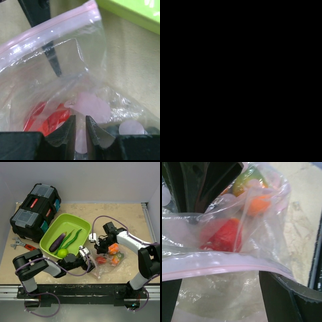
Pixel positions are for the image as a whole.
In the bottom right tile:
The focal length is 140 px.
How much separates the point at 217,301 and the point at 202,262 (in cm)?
11.4

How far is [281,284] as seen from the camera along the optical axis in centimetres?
9.3

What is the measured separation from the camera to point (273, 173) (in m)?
0.346

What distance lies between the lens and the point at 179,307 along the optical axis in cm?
16.4

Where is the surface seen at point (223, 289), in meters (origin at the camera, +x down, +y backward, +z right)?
(0.064, -0.191, -0.025)

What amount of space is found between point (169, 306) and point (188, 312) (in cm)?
6.6

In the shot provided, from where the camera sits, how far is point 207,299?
0.586 feet

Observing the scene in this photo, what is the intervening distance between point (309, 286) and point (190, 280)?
7.36 inches

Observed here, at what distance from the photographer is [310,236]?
29.9 centimetres

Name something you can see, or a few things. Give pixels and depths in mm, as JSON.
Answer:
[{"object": "pink zip strip", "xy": [184, 270], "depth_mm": 85}, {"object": "pepper", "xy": [224, 235], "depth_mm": 198}]

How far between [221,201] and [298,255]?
16.3 centimetres

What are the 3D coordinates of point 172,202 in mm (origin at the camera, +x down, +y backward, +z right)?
(-53, -182, -93)

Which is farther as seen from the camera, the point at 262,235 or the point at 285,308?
the point at 262,235

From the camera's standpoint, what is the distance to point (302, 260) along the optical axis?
0.263 meters

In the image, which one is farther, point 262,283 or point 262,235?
point 262,235

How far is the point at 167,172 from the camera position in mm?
108

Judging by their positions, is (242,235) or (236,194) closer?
(242,235)

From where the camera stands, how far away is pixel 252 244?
22.5 cm
